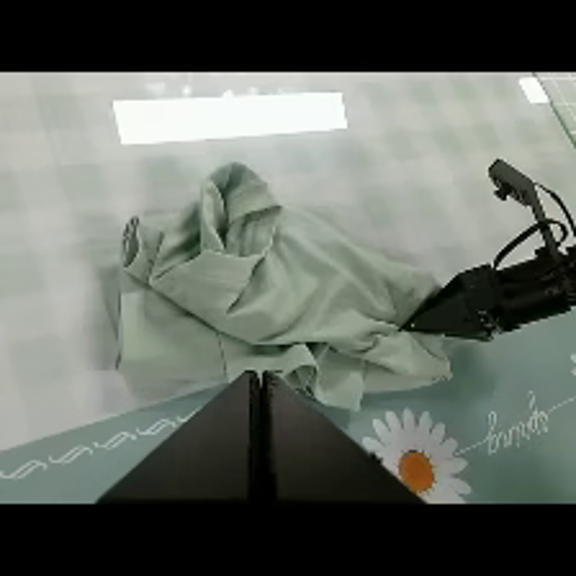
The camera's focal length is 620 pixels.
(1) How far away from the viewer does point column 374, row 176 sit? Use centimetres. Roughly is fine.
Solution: 71 cm
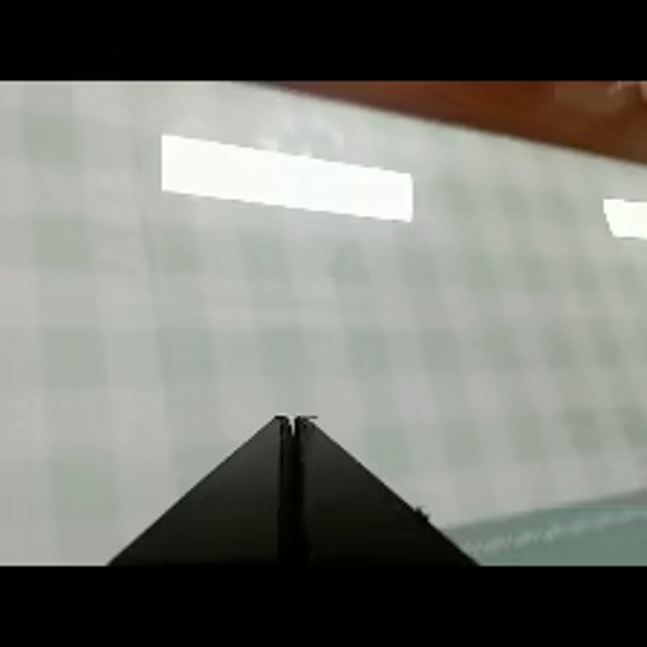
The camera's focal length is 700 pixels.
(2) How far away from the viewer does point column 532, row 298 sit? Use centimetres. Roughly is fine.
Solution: 69 cm
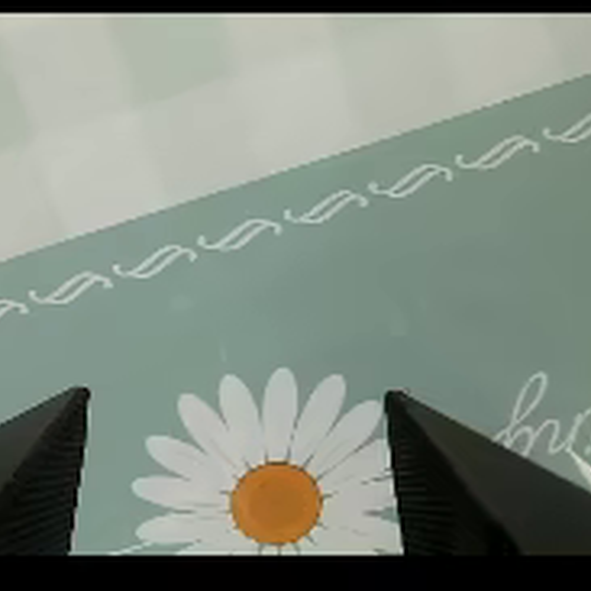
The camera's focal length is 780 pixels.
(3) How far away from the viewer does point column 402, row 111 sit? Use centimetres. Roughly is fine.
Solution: 30 cm
